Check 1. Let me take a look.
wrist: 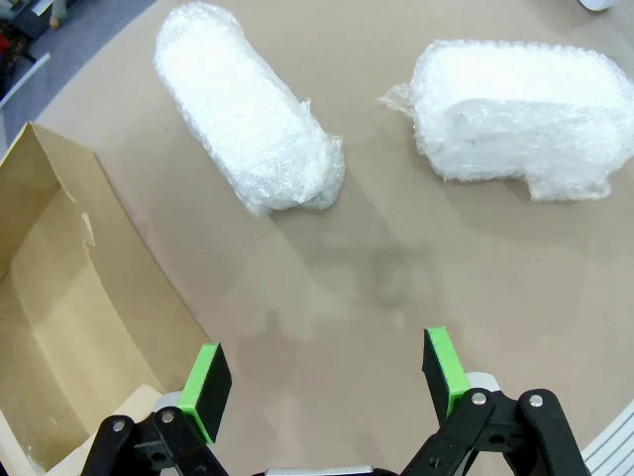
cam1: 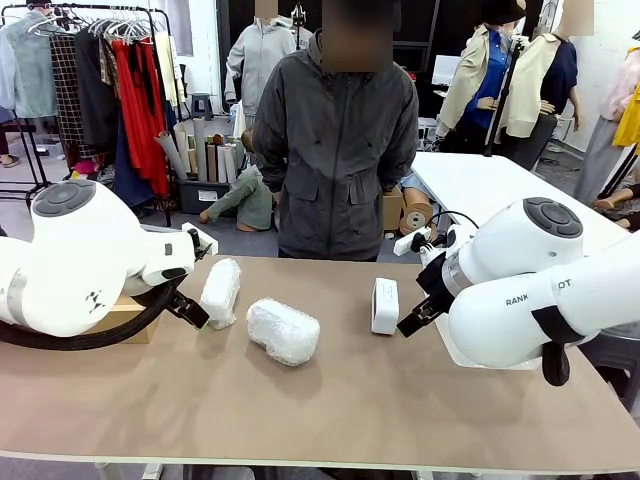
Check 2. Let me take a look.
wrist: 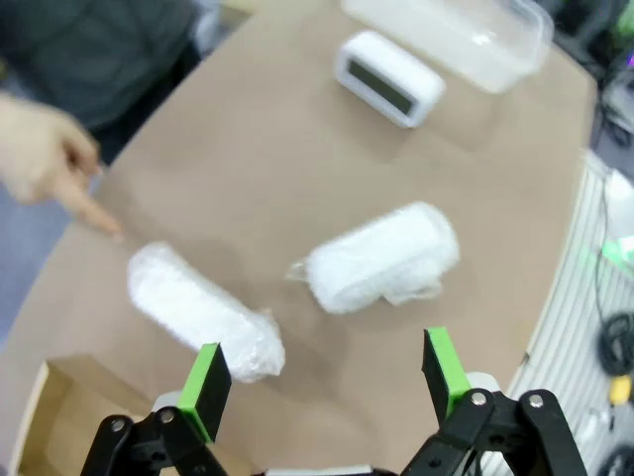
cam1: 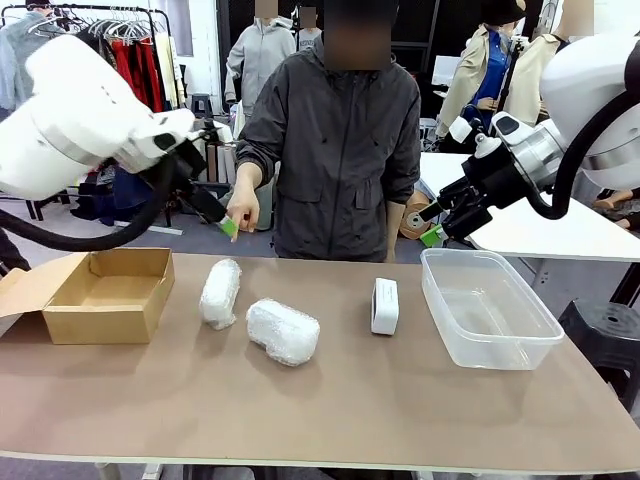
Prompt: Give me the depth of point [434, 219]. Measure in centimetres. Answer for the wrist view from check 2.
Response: ~35.9 centimetres

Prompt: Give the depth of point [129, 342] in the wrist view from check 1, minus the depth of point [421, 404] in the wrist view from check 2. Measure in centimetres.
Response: -12.5 centimetres

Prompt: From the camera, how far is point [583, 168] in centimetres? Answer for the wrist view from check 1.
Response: ~17.1 centimetres

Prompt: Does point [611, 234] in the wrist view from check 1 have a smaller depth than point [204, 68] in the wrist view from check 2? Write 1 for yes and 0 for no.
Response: 1

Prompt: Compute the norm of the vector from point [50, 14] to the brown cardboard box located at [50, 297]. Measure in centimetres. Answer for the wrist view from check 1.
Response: ~245.7 centimetres

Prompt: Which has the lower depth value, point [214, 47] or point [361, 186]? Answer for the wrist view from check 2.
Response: point [361, 186]

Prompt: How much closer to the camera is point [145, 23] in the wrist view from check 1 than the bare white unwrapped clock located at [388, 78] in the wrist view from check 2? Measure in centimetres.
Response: 10.7 centimetres

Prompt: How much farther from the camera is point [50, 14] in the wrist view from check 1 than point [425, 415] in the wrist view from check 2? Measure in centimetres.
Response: 110.8 centimetres

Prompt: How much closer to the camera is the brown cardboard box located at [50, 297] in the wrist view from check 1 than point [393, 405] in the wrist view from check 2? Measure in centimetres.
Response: 10.2 centimetres

